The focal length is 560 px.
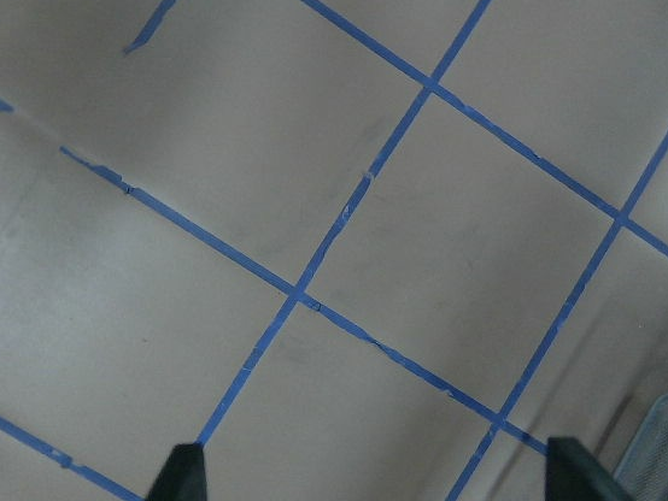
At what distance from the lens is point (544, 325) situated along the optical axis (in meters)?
0.557

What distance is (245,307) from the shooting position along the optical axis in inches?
20.62

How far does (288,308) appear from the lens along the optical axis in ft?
1.734

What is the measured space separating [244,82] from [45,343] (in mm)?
300

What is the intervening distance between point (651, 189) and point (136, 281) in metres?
0.516

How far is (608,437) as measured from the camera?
1.864 feet

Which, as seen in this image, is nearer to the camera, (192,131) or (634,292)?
(192,131)

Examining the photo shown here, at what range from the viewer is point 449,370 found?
548mm

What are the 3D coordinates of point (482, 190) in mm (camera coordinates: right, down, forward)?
(146, -59, 546)

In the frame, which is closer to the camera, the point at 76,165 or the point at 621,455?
the point at 76,165

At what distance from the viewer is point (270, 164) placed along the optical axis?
0.523 m

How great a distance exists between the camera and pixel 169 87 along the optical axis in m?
0.511

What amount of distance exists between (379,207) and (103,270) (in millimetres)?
262

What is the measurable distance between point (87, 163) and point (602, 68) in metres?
0.507

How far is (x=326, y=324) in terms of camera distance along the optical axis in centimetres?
53.3

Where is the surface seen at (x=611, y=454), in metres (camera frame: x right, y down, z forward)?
(0.284, 0.209, 0.569)

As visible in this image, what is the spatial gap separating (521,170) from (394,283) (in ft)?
0.554

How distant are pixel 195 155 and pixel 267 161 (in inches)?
2.58

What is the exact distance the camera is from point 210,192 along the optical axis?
0.517 m

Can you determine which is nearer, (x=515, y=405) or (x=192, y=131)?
(x=192, y=131)

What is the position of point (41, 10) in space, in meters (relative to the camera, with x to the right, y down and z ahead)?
(-0.262, -0.216, 0.496)
